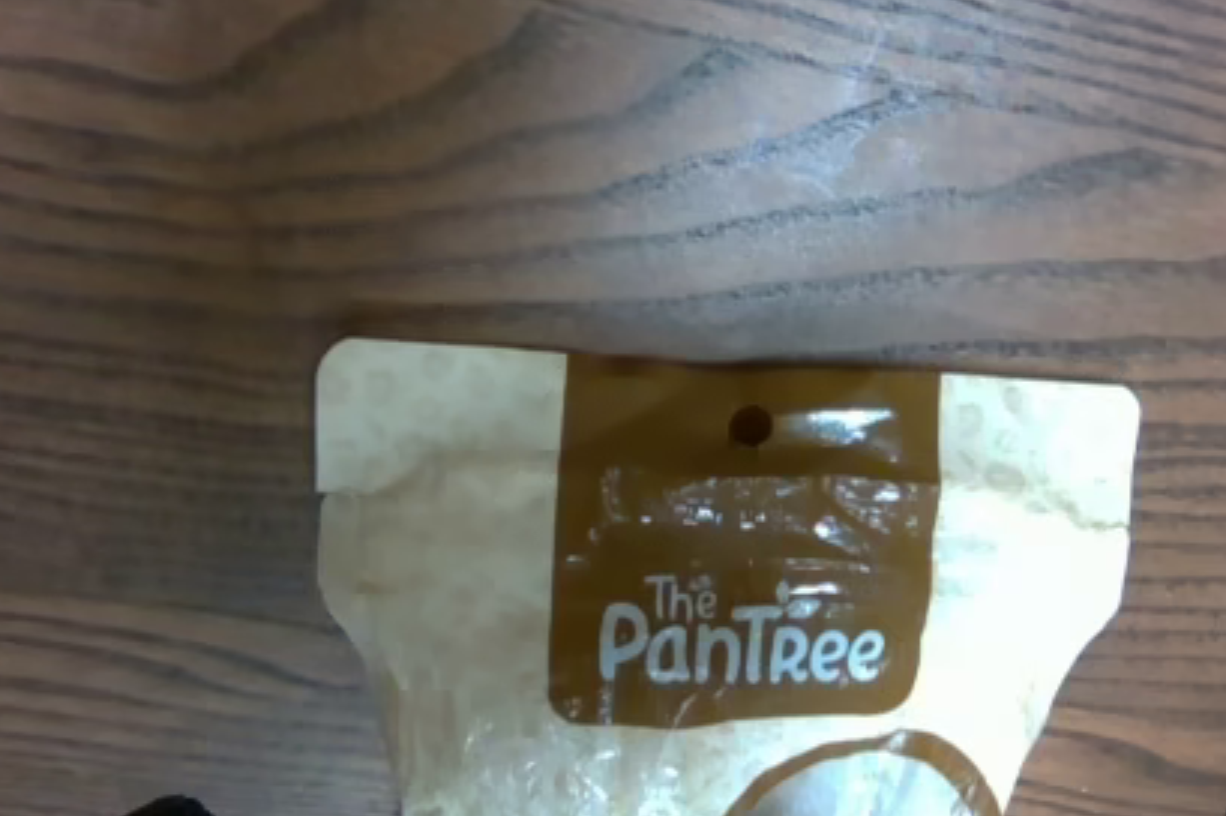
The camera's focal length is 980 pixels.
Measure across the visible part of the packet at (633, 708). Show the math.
Actual size ≈ 13.3 cm
Opposite edges: (384, 694), (1036, 732)
Size in the image = √((1036 − 384)² + (732 − 694)²) = 653 px
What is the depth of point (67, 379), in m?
0.177
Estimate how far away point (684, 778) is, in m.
0.179
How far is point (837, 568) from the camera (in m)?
0.176
